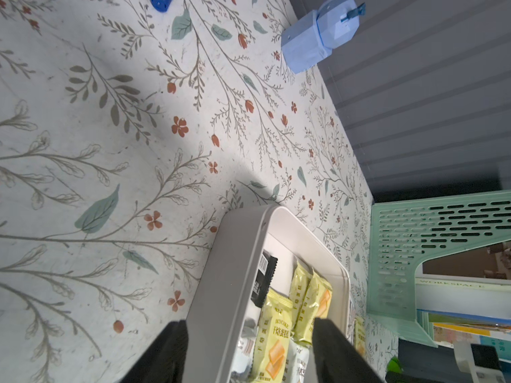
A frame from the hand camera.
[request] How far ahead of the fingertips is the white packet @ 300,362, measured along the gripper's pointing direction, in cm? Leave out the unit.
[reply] 9.2
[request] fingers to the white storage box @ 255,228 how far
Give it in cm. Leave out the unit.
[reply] 9.6
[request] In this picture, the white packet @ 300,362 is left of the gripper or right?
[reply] right
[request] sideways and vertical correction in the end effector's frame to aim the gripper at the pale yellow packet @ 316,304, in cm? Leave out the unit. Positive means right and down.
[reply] [8.1, 13.1]
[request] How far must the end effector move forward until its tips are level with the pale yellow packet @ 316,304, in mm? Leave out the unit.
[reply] 124
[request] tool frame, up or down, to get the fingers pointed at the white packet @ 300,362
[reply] down
